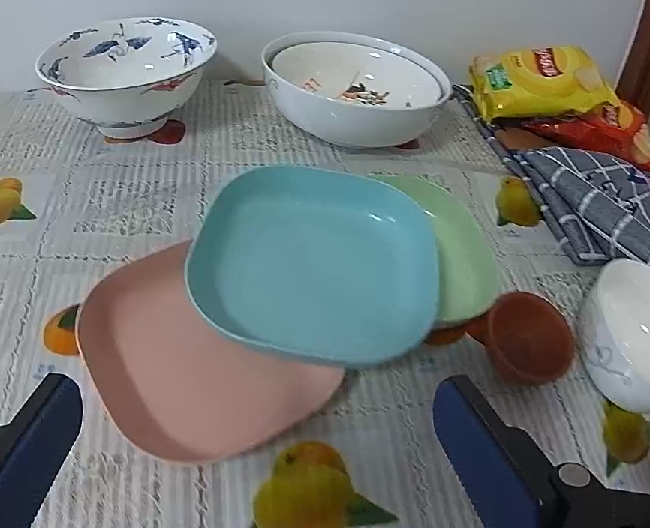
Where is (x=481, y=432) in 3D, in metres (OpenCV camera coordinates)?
(0.034, 0.035, 0.090)

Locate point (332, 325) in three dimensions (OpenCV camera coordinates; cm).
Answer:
(0.4, 3.5, 25.9)

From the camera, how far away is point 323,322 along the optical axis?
26.1cm

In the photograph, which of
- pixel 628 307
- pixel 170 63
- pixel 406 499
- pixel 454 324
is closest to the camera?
pixel 406 499

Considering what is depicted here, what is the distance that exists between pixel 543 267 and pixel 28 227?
43.5cm

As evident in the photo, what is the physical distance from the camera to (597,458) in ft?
0.860

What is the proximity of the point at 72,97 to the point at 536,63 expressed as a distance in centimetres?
51.4

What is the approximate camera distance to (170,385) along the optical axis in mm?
253

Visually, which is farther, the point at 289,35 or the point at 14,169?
the point at 289,35

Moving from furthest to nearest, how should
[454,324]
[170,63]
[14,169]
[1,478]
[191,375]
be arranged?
[170,63] → [14,169] → [454,324] → [191,375] → [1,478]

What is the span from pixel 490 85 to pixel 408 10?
14.1 centimetres

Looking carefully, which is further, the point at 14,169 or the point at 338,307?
the point at 14,169

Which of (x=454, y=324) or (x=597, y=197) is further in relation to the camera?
(x=597, y=197)

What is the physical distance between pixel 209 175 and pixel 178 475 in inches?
10.01

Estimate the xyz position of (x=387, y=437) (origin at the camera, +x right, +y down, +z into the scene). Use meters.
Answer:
(0.039, 0.101, 0.257)

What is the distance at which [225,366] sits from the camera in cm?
26.8

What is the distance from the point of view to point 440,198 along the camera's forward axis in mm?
375

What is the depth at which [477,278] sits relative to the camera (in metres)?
0.333

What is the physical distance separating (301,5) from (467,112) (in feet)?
0.802

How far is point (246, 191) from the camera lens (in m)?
0.299

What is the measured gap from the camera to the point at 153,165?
386 millimetres

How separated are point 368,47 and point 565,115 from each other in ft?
0.843

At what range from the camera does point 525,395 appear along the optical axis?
0.954ft
